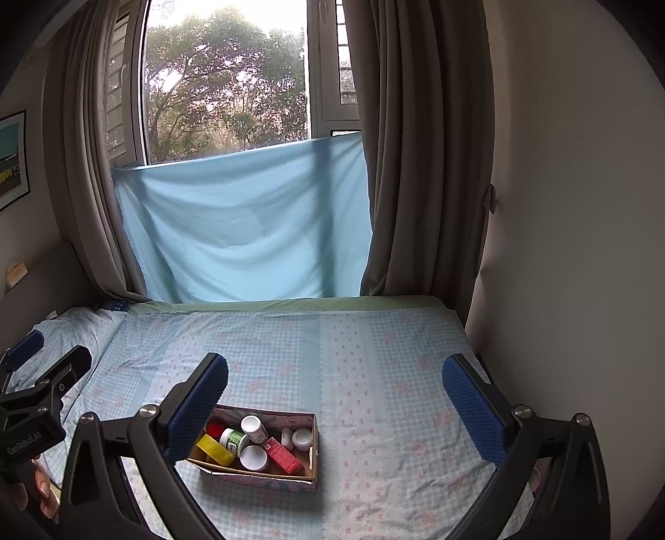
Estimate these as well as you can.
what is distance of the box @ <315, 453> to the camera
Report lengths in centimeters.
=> 45.8 cm
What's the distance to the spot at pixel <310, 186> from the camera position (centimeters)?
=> 100.7 cm
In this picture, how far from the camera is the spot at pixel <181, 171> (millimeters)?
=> 931 mm
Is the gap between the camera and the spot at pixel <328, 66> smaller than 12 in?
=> no
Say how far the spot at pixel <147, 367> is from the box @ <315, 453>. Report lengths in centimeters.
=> 71.3 cm
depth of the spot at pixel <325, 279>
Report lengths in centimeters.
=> 126.5 cm
